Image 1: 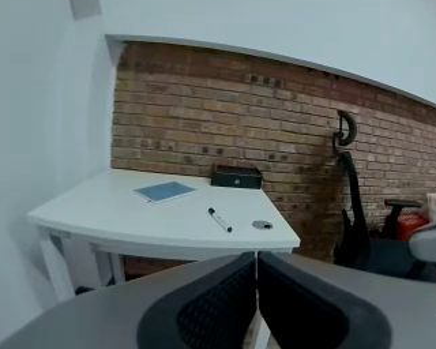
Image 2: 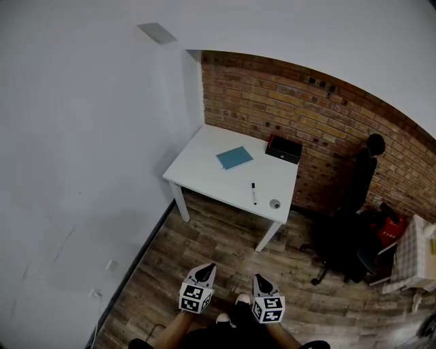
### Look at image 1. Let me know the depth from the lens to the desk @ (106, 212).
Roughly 62.1 centimetres.

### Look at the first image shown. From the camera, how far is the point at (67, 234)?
Roughly 54.4 centimetres.

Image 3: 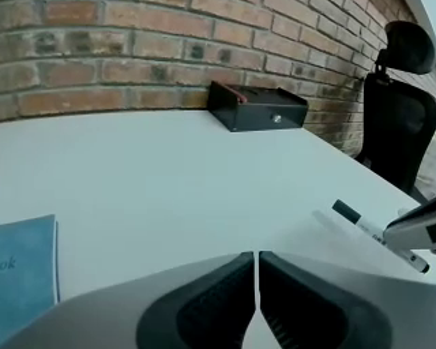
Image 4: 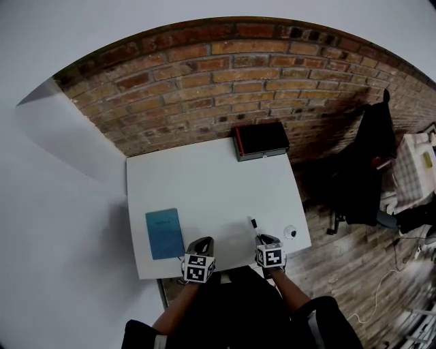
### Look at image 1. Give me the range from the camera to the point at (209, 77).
Roughly 100.2 centimetres.

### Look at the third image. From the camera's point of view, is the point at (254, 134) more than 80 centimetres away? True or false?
False.

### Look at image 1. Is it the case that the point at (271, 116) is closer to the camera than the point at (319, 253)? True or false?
True.

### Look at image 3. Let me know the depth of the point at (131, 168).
Roughly 29.6 centimetres.

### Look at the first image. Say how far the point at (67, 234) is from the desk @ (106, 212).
Roughly 13.5 centimetres.

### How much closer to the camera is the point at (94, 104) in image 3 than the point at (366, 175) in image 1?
74.8 centimetres.

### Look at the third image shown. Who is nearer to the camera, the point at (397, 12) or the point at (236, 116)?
The point at (236, 116).

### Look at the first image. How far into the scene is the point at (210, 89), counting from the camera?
Roughly 101.7 centimetres.

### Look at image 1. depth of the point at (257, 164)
Roughly 111.6 centimetres.

